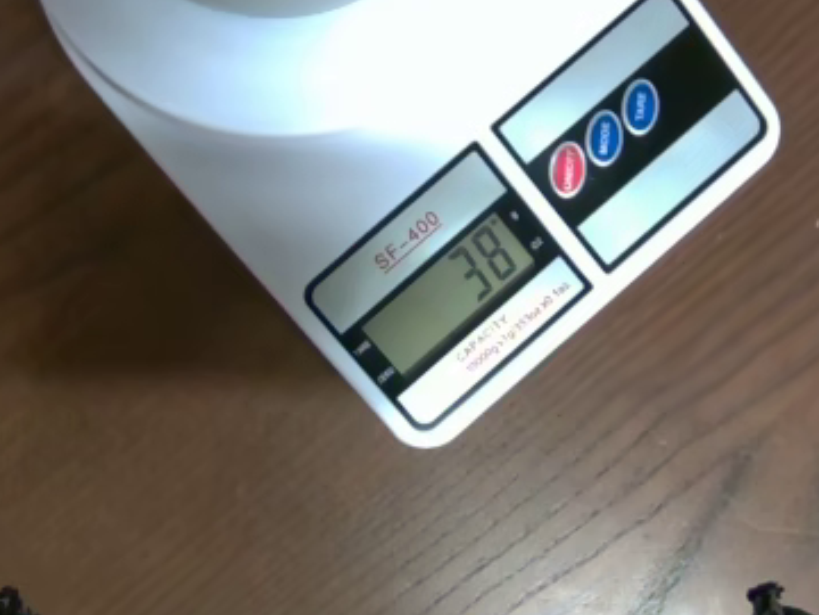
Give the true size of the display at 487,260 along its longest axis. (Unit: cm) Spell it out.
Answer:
Five centimetres.
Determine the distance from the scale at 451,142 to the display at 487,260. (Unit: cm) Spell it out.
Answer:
Four centimetres.
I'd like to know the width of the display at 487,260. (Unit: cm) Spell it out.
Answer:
Two centimetres.
